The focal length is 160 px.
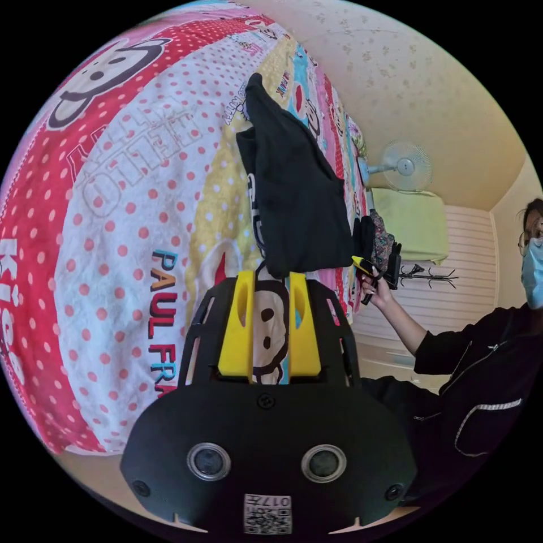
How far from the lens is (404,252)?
1620 millimetres

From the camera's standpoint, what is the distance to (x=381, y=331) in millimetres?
2060

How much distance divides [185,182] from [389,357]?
2609 millimetres

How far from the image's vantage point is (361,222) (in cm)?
72.1

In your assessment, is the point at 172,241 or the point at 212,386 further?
the point at 172,241

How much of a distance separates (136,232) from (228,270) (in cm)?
9.8

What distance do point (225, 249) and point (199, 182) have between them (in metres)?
0.07

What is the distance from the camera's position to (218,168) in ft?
0.43

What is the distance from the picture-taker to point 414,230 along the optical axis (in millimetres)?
1496

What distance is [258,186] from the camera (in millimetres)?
170

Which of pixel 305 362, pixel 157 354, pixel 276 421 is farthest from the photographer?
pixel 157 354

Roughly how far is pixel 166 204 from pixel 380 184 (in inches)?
97.45

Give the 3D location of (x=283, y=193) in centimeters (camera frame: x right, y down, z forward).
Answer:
(1.3, -12.0, 20.8)

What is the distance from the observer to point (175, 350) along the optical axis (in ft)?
0.36

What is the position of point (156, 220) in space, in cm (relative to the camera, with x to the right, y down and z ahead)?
(-8.9, -4.3, 9.7)

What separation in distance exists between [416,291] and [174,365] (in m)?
2.63

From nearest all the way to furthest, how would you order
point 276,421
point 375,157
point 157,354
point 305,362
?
point 276,421 → point 305,362 → point 157,354 → point 375,157

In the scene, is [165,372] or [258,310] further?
[258,310]

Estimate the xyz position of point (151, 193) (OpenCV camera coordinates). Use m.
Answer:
(-0.093, -0.064, 0.089)

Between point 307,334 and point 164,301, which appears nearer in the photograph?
point 307,334

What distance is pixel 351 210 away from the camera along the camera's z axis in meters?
0.66

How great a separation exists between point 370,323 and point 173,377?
105.08 inches

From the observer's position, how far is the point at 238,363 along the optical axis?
6.4 centimetres
